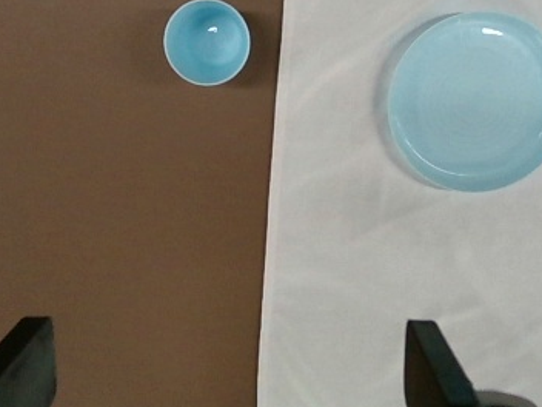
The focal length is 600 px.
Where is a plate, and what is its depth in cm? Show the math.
Pixel: (479, 91)
Edges: (478, 13), (478, 190)
Span in the image = 190 - 13 = 177 px
Real span ≈ 18.2 cm
Depth = focal length * real span / span in the image = 600 * 18.2 / 177 = 61.7 cm
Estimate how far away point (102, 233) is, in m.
0.643
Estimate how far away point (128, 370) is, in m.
0.671
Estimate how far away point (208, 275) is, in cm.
65.1
